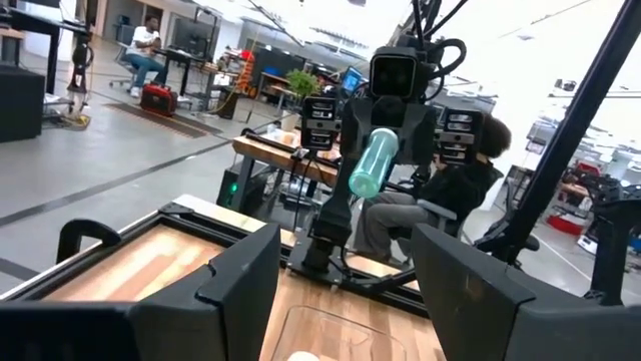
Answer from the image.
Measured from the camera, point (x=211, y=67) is four hundred ninety-nine centimetres away.
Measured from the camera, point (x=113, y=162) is two hundred eighty-eight centimetres away.
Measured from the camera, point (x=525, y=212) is sixty-three centimetres away.
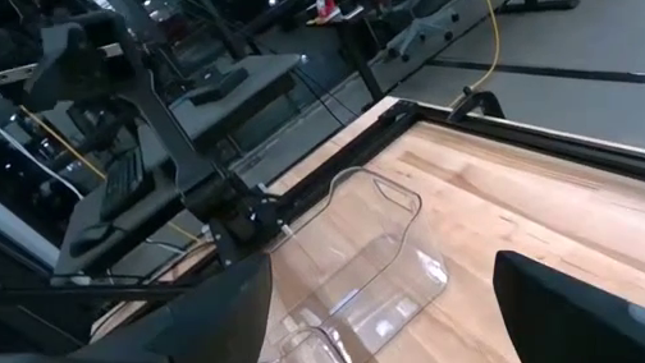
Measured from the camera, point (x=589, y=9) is two hundred sixty-six centimetres away.
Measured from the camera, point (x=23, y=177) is three hundred thirty-four centimetres away.
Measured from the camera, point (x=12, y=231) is three hundred fifteen centimetres away.
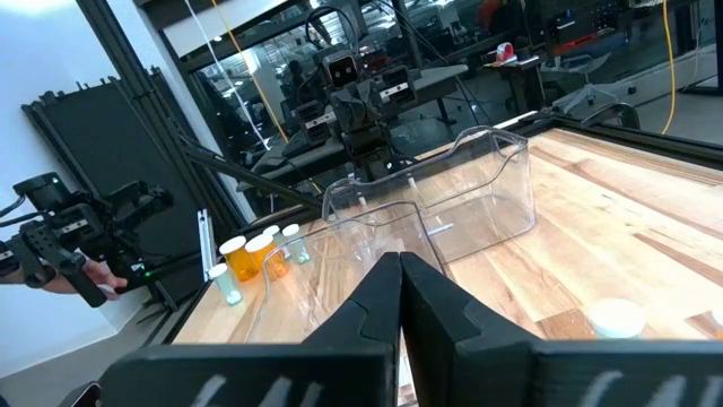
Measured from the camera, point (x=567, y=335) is twenty-nine centimetres away.
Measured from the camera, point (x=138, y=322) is two hundred seventy-nine centimetres away.
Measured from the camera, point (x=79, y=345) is two hundred seventy-three centimetres away.
